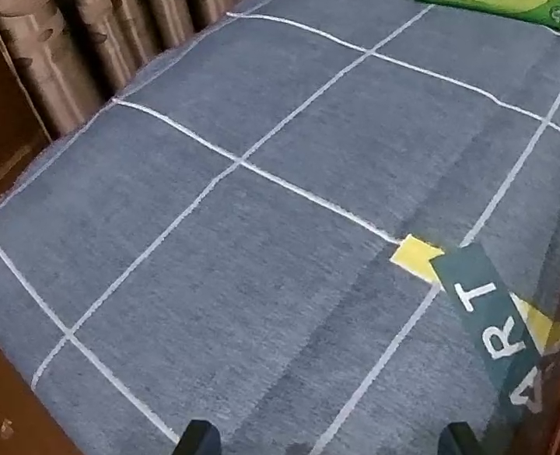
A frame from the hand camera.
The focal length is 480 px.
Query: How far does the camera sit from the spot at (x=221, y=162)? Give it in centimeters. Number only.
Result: 26
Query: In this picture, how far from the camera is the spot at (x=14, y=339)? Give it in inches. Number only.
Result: 8
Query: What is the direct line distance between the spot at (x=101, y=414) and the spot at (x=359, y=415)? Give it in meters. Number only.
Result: 0.11
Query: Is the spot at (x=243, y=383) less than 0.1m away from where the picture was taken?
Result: Nope.
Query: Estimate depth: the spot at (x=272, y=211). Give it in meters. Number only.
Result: 0.24
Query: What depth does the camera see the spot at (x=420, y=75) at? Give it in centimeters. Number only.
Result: 29
